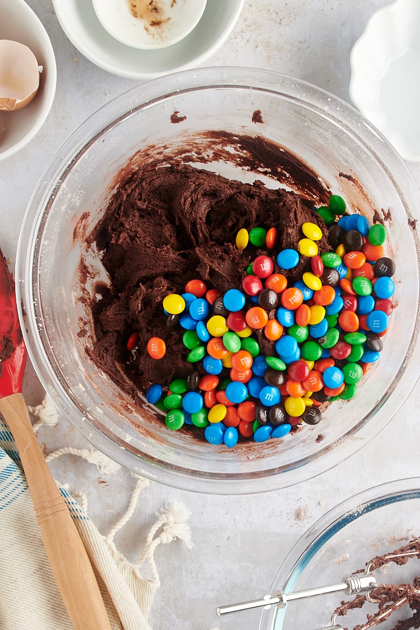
Looking at this photo, what's the depth of the chocolate cookie dough? Answer in m. Answer: 0.439 m
At what distance from the camera does the spot at (382, 203) appear? Answer in m. Answer: 0.441 m
Could you tell me how far apart the spot at (238, 172) and the spot at (317, 61) really are? Answer in m. Answer: 0.096 m
Based on this photo, what's the distance between the spot at (382, 203) and the chocolate cookie dough at pixel (182, 249)? Answer in m. Answer: 0.130 m
For this image, determine the depth of the spot at (238, 172). Answer in m. Answer: 0.470 m
